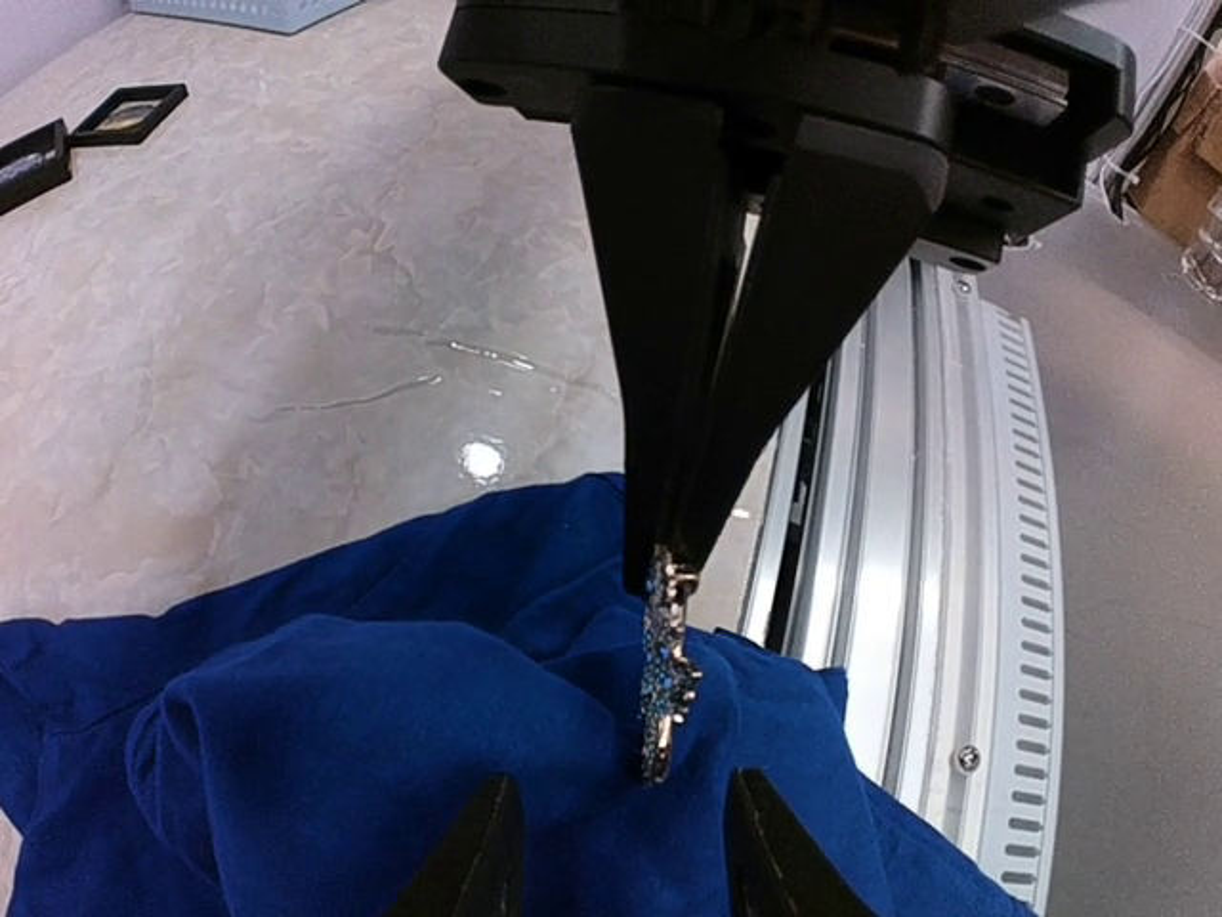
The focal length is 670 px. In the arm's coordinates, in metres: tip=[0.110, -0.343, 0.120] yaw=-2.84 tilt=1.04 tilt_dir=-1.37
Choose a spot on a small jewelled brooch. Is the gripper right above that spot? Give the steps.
Small jewelled brooch: at (663, 669)
Going straight down, the gripper lands at: (599, 807)
Gap right in the image: about 0.006 m
Gap up in the image: about 0.019 m
Image right, in the arm's axes = (cos(yaw), sin(yaw)) = (cos(-2.84), sin(-2.84)) = (-0.955, -0.297)
Image up, in the arm's axes = (-sin(yaw), cos(yaw)) = (0.297, -0.955)
Move = gap right * image right + gap up * image up = 0.006 * (-0.955, -0.297) + 0.019 * (0.297, -0.955) = (0.000, -0.020) m
New position = tip + move = (0.110, -0.343) + (0.000, -0.020) = (0.110, -0.363) m
Length of the move = sqrt(0.000^2 + (-0.020)^2) = 0.02000 m
Lined up (within 0.02 m)? 0.02000 >= 0.02, so no
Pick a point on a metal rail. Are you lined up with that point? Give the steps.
Metal rail: at (955, 575)
Going straight down, the gripper lands at: (599, 807)
Gap right in the image: about 0.164 m
Gap up in the image: about 0.092 m
Image right, in the arm's axes = (cos(yaw), sin(yaw)) = (cos(-2.84), sin(-2.84)) = (-0.955, -0.297)
Image up, in the arm's axes = (-sin(yaw), cos(yaw)) = (0.297, -0.955)
Move = gap right * image right + gap up * image up = 0.164 * (-0.955, -0.297) + 0.092 * (0.297, -0.955) = (-0.129, -0.137) m
New position = tip + move = (0.110, -0.343) + (-0.129, -0.137) = (-0.019, -0.480) m
Length of the move = sqrt((-0.129)^2 + (-0.137)^2) = 0.188 m
Lined up (within 0.02 m)? 0.188 >= 0.02, so no
